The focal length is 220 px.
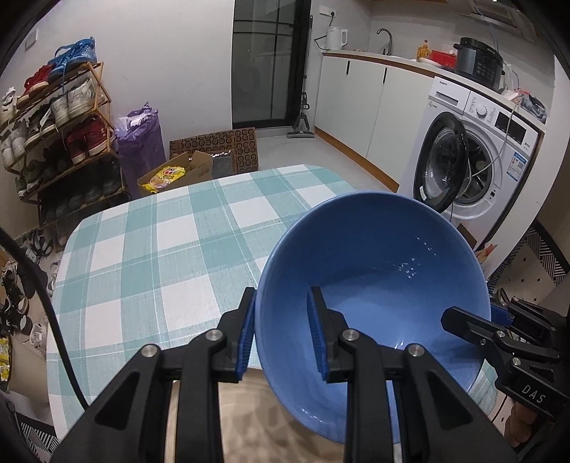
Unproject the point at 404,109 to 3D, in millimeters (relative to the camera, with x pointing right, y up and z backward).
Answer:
(730, 765, -1009)

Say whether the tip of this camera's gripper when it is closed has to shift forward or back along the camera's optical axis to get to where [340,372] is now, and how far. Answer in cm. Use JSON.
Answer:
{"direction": "back", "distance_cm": 6.6}

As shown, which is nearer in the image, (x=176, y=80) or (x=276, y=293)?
(x=276, y=293)

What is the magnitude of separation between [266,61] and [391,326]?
1.976 metres

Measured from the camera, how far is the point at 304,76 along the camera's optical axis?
5.101 feet

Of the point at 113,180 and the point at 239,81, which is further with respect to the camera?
the point at 239,81

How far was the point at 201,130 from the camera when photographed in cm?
104.1

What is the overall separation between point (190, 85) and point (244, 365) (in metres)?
1.202

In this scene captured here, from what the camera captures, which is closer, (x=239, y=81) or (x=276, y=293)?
(x=276, y=293)

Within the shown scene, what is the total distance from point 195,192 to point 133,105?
0.850 m

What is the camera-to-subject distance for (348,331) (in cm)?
8.0

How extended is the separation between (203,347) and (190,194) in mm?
433

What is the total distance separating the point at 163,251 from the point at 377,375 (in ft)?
1.167

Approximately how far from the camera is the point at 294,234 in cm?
13.5

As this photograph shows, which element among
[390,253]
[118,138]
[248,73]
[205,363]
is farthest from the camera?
[248,73]

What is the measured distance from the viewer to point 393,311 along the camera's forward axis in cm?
17.1

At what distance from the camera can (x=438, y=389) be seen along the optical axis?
0.045 m

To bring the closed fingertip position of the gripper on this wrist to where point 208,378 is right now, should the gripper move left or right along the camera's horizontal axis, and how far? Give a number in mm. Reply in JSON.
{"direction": "left", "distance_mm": 23}

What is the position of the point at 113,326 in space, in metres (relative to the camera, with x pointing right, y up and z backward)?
(-0.242, -0.127, -0.221)

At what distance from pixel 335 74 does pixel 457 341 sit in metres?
1.961

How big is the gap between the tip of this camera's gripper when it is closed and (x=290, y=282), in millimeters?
16

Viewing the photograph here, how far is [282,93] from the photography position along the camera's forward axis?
1.660 metres

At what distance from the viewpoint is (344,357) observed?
0.070 metres

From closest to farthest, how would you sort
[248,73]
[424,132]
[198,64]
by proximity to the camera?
[198,64]
[424,132]
[248,73]

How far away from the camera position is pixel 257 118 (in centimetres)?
176.0

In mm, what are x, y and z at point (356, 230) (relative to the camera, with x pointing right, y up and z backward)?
(57, 5, -166)

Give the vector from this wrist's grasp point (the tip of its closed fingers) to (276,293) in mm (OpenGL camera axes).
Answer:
(-4, 0, 0)
